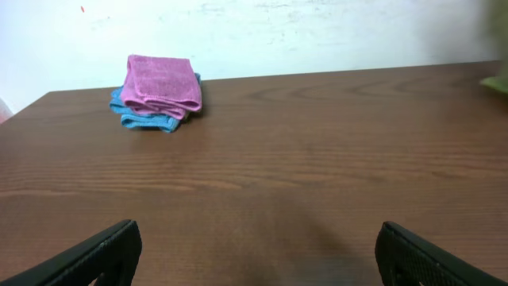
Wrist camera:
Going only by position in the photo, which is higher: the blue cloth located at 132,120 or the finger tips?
The blue cloth located at 132,120.
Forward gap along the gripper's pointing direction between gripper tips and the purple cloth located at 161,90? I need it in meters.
~0.342 m.
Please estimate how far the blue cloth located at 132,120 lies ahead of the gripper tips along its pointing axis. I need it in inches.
~13.4 in.
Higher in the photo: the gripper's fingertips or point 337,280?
The gripper's fingertips.
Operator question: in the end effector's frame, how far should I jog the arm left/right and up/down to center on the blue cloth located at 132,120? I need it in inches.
8.3 in left, 3.4 in down.
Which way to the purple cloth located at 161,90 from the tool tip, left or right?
Left.
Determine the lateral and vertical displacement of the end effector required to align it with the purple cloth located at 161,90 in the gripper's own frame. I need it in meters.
0.153 m left, 0.035 m down.
